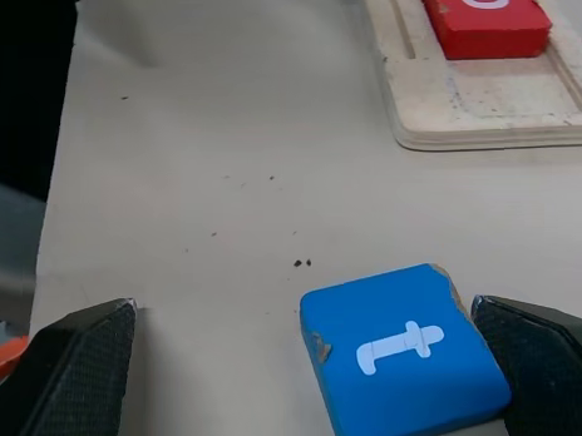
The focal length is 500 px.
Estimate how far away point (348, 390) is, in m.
0.085
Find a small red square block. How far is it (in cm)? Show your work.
Position in the image: (484, 18)
Opposite edges: (431, 19), (547, 16)
Apparent size = √((547 - 431)² + (19 - 16)²) = 116 px
Actual size ≈ 3.2 cm
Distance from the camera = focal length × actual size / apparent size = 500 × 3.2 / 116 = 13.8 cm
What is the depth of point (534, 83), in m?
0.132
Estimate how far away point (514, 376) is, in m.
0.085
